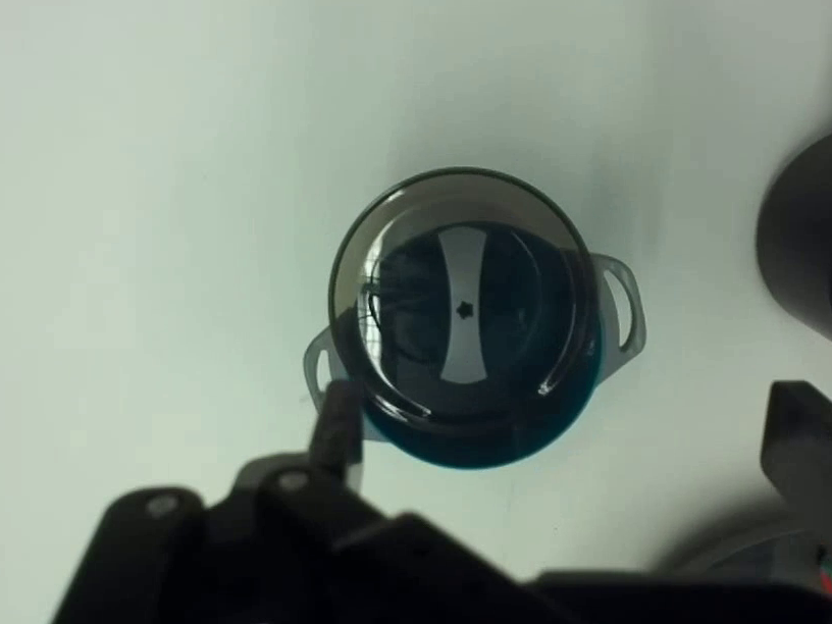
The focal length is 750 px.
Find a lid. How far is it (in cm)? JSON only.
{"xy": [464, 310], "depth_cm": 29.7}
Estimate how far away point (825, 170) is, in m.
0.347
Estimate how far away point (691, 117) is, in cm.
37.7
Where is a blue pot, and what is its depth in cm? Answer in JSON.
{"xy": [479, 454], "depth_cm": 32.9}
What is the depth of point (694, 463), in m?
0.435
